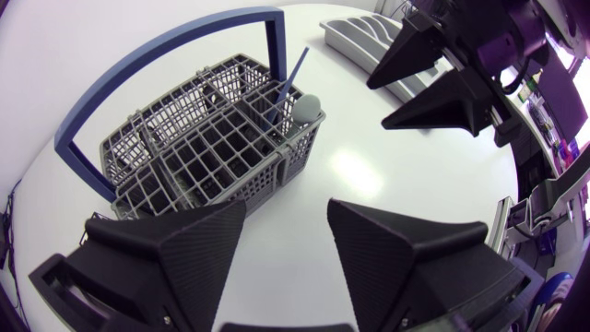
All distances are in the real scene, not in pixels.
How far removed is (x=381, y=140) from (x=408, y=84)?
0.659 ft

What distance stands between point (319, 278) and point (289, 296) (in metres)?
0.046

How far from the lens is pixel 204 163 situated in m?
0.177

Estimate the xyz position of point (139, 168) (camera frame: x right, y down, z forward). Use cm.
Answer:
(-13.5, 1.6, 15.8)

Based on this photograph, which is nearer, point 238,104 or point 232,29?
point 238,104

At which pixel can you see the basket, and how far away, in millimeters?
(204, 148), 186 millimeters

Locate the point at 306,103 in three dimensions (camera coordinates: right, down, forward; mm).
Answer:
(18, -41, 179)

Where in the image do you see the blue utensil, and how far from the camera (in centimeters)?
(289,82), 19.2 centimeters

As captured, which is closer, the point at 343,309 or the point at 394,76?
the point at 394,76

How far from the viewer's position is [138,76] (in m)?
0.396

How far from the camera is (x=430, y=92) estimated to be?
0.118m

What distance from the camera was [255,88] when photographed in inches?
8.52

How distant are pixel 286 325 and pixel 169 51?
1.000 feet

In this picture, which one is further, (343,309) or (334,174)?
(334,174)

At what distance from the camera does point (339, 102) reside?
37.9cm

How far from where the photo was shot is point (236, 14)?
0.412ft

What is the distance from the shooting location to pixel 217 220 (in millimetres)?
70

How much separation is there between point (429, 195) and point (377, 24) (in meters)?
0.506

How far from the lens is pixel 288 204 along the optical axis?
0.913ft
